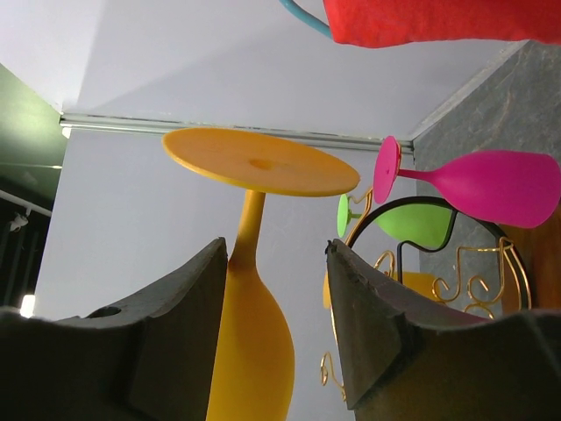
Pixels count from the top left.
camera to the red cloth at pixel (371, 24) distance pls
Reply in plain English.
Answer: The camera sees the red cloth at pixel (371, 24) at a depth of 9 inches.
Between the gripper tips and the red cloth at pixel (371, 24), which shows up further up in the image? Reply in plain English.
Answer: In the image, the red cloth at pixel (371, 24) appears further up.
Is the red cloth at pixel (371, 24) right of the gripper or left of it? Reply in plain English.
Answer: In this image, the red cloth at pixel (371, 24) sits on the gripper's right.
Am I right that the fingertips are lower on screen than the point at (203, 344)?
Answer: No.
